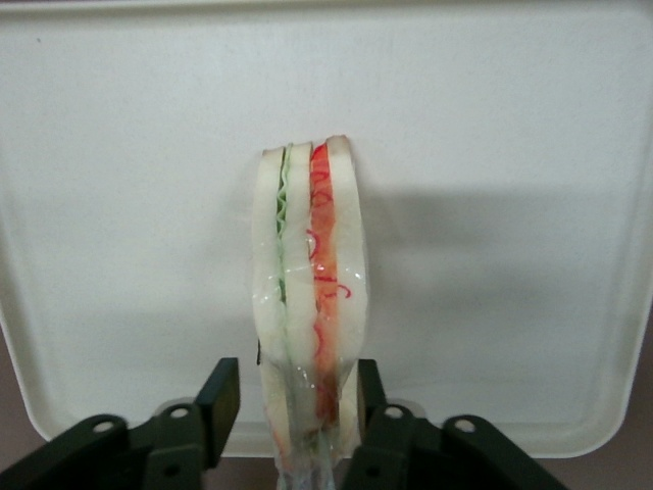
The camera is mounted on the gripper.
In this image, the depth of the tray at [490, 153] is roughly 20.7 cm.
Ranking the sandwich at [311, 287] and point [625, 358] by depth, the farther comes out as point [625, 358].
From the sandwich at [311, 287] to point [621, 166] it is 17.8 cm.
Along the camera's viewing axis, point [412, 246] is 22.3 cm out.
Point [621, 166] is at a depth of 20.7 cm.
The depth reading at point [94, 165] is 21.7 cm.
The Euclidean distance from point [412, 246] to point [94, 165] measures 18.3 cm.
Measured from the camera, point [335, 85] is 20.0 cm away.
